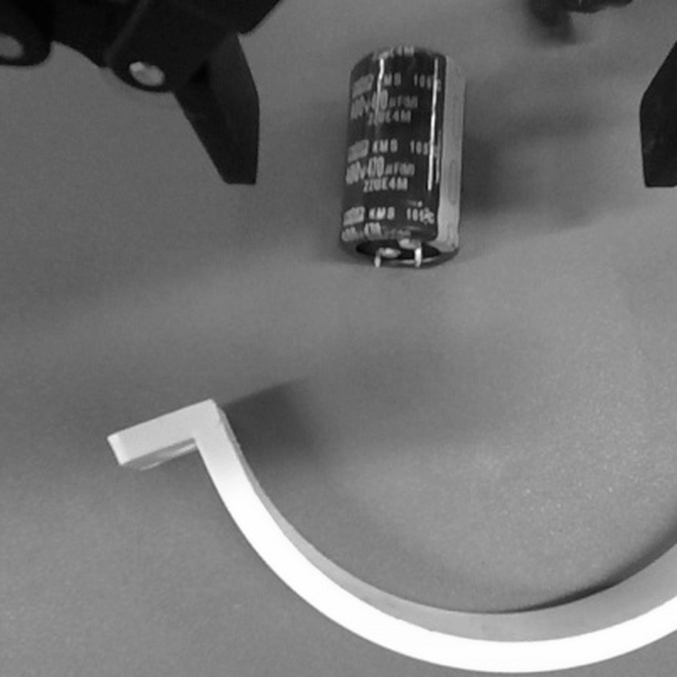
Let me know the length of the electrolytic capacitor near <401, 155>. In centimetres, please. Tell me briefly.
It comes to about 5.2 cm.
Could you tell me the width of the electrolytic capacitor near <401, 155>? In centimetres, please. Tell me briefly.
2.8 cm, roughly.
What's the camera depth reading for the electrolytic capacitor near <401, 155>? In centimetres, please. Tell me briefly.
Somewhere near 15.1 cm.
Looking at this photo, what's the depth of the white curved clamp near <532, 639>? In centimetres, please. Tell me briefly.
15.2 cm from the camera.
